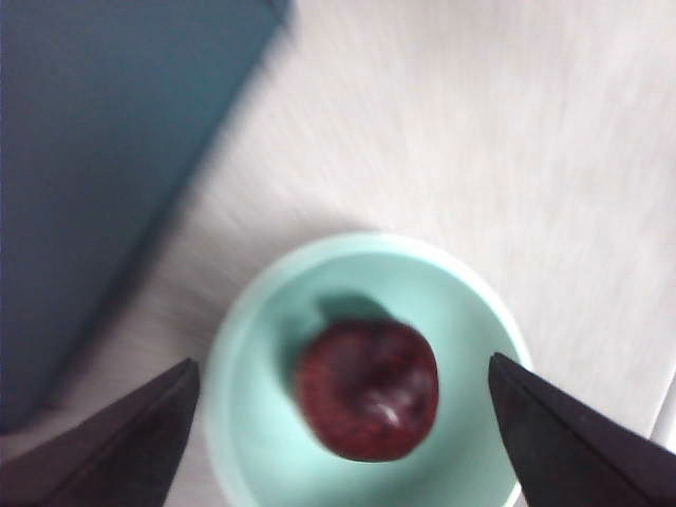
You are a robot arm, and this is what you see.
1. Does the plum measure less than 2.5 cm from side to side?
Nope
